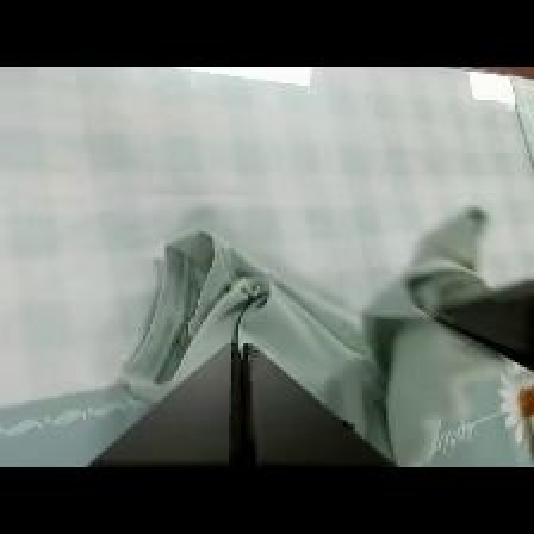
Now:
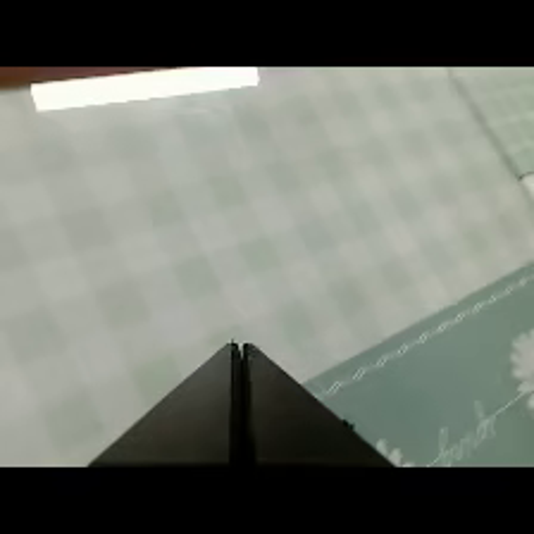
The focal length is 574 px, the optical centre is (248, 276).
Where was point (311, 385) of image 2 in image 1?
[330, 349]
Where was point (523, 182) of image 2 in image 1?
out of view
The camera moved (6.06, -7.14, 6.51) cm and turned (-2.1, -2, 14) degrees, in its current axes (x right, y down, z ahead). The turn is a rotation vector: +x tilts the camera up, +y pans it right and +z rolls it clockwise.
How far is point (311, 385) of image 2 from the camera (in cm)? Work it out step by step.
Match in image 1: (330, 349)
Lens distortion: small
With the camera's turn undone = (330, 349) rotated by (2.1, 2, -14) degrees = (363, 304)
Disparity in y = 304 - 385 = -81 px
Pixels from centre = 304 - 276 = 28 px
Depth = (focal length * move down - pixels from centre * move ahead) / disparity = (574 * (-7.14) - 28 * 6.51) / (-81) = (-4098.36 - 182.28) / (-81) = -4280.64 / (-81) = 52.8 cm
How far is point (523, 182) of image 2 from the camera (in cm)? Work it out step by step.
Match in image 1: out of view, so can't triangulate
Depth: about 76.8 cm
